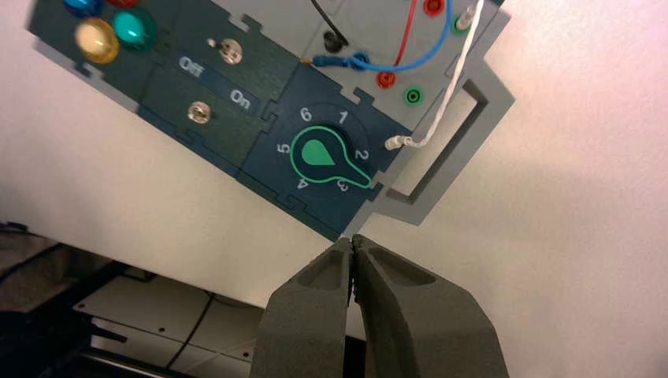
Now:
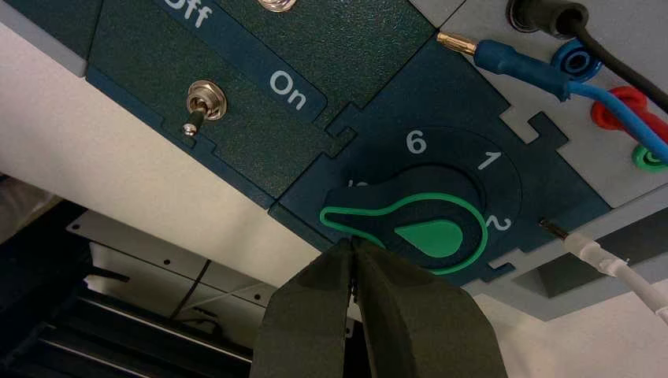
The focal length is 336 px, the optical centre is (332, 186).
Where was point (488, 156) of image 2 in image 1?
[342, 114]
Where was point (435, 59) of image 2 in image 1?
[304, 73]
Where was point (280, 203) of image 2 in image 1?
[243, 170]
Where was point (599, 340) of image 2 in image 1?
[519, 298]
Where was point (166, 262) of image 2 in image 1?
[161, 330]
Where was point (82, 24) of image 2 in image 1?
[140, 84]
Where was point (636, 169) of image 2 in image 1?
[408, 107]
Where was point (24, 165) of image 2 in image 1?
[62, 225]
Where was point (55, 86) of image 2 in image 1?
[100, 156]
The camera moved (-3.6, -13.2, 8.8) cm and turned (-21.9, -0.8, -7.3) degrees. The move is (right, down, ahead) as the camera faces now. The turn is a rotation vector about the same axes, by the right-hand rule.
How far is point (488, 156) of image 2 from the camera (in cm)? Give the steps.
In image 1: (342, 114)
Lens distortion: small
Without the rotation = (342, 114) rotated by (21.9, 0.8, 7.3) degrees = (369, -38)
Disparity in y = -38 - 156 = -194 px
Pixels from centre = -38 - 186 = -224 px
Depth = (focal length × move down - pixels from centre × move ahead) / disparity = (336 × (-13.2) - (-224) × 8.8) / (-194) = (-4435.2 - (-1971.2)) / (-194) = -2464 / (-194) = 12.7 cm
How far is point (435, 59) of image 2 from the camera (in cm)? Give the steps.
In image 1: (304, 73)
Lens distortion: small
Without the rotation = (304, 73) rotated by (21.9, 0.8, 7.3) degrees = (330, -104)
Disparity in y = -104 - 59 = -163 px
Pixels from centre = -104 - 186 = -290 px
Depth = (focal length × move down - pixels from centre × move ahead) / disparity = (336 × (-13.2) - (-290) × 8.8) / (-163) = (-4435.2 - (-2552)) / (-163) = -1883.2 / (-163) = 11.6 cm
